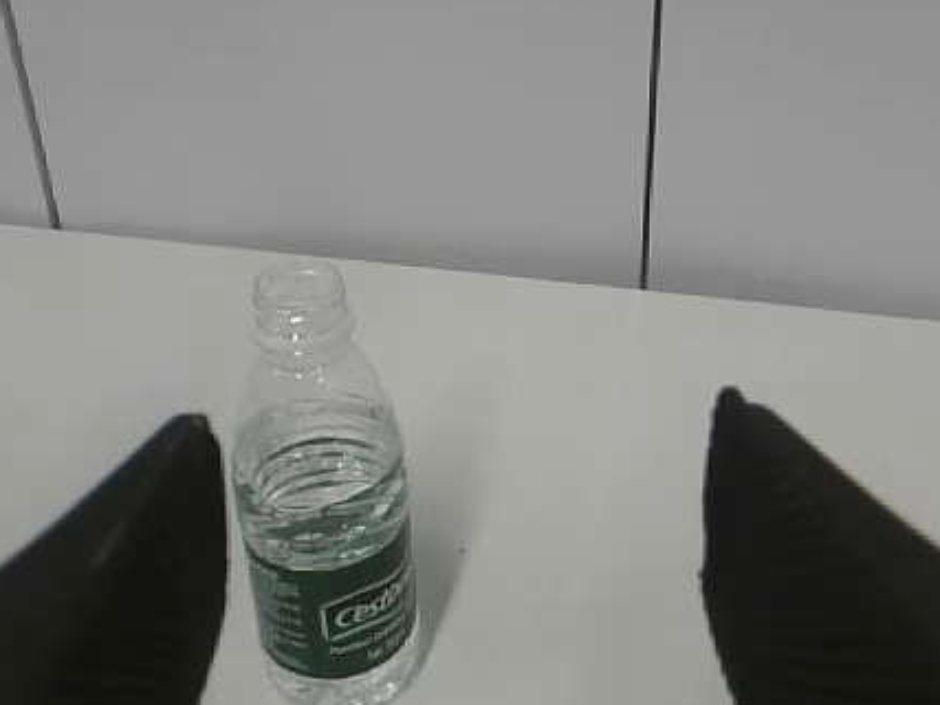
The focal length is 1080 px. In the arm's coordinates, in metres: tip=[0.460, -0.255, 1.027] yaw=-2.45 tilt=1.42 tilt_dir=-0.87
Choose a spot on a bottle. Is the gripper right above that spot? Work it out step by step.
Bottle: pixel (329, 507)
Where the gripper would land: below the picture
Offset right in the picture ≈ -0.047 m
Offset up in the picture ≈ 0.165 m
Picture right, in the arm's axes = (cos(yaw), sin(yaw)) = (cos(-2.45), sin(-2.45)) = (-0.770, -0.638)
Picture up, in the arm's axes = (-sin(yaw), cos(yaw)) = (0.638, -0.770)
Move = offset right · picture right + offset up · picture up = -0.047 · (-0.770, -0.638) + 0.165 · (0.638, -0.770) = (0.141, -0.097) m
Target = tip + move = (0.460, -0.255) + (0.141, -0.097) = (0.601, -0.352) m
Length of the move = √(0.141² + (-0.097)²) = 0.171 m
Lined up (within 0.02 m)? 0.171 ≥ 0.02, so no
